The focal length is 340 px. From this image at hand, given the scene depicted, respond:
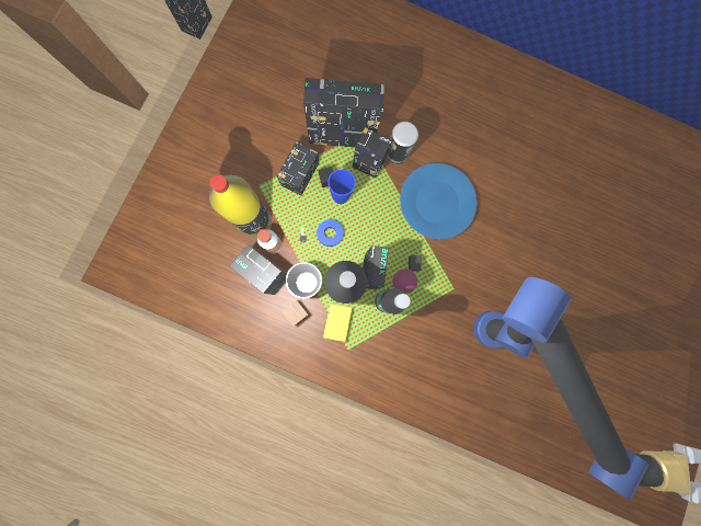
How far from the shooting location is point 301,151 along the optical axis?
89.4 centimetres

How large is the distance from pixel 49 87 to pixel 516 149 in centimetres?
213.1

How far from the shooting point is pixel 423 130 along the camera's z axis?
3.266 ft

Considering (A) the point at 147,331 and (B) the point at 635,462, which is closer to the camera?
(B) the point at 635,462

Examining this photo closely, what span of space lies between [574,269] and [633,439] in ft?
1.578

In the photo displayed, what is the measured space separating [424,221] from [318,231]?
0.297 m

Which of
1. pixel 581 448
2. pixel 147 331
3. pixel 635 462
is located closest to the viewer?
pixel 635 462

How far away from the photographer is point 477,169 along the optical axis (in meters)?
0.991

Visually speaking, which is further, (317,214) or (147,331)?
(147,331)

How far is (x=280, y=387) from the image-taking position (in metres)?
1.574

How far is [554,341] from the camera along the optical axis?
569 mm

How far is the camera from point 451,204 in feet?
3.183

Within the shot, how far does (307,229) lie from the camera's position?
3.098ft

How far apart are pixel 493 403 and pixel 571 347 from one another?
0.411 metres

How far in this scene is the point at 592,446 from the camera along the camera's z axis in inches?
26.38

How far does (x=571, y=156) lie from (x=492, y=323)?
566 millimetres

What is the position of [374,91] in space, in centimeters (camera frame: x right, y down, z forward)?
(5.4, -39.0, 78.2)

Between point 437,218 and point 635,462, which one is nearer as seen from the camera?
point 635,462

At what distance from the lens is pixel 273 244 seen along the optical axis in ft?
2.757

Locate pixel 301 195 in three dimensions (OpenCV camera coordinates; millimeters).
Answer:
(-135, -187, 952)

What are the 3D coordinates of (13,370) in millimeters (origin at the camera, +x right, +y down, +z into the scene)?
(-1493, 478, 1522)

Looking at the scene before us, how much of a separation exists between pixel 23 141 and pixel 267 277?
174.0cm

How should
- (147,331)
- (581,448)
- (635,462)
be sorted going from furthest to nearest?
(147,331) > (581,448) > (635,462)
